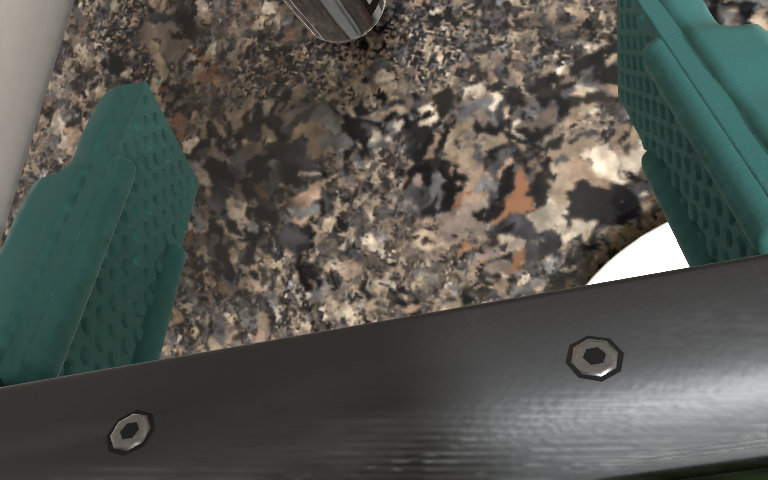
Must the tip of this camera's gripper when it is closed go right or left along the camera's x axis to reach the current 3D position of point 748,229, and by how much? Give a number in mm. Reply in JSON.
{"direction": "right", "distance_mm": 43}

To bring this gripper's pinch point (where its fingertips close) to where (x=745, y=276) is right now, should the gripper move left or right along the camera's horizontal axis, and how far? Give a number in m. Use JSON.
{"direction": "right", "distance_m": 0.032}

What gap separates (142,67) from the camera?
1.275ft

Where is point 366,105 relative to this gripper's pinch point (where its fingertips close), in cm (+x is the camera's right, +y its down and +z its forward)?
(-0.9, -3.5, 20.4)

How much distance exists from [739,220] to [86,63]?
387 mm

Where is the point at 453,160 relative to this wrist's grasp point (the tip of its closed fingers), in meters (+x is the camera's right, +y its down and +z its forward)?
(0.033, -0.006, 0.189)

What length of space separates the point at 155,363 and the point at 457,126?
0.926 feet

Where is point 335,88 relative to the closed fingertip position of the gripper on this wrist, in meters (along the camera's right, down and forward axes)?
(-0.025, -0.044, 0.209)

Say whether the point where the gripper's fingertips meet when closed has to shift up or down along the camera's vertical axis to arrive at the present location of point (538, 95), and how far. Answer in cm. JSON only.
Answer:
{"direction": "up", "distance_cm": 3.5}

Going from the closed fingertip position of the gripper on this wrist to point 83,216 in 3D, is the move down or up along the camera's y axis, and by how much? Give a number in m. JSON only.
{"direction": "down", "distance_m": 0.028}

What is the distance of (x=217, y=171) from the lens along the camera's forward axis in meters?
0.370

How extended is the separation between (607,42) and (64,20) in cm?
29.6

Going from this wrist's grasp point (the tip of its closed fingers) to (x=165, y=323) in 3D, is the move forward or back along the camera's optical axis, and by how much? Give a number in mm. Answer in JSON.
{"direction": "back", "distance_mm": 21}

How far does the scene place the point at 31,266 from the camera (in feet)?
0.350

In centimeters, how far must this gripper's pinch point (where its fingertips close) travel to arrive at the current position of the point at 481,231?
19.0

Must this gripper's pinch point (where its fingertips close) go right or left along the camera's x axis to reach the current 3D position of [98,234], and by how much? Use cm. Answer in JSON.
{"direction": "left", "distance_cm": 4.6}

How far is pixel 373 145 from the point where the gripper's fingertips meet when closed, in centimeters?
20.1

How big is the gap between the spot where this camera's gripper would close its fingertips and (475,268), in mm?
191

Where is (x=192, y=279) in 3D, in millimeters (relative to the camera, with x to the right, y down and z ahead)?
(-98, 20, 366)

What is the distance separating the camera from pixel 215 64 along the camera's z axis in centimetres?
37.8
